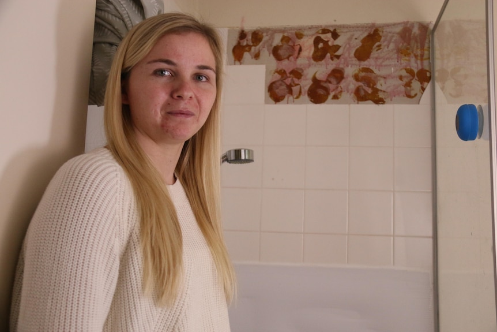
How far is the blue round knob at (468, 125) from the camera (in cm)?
121.6
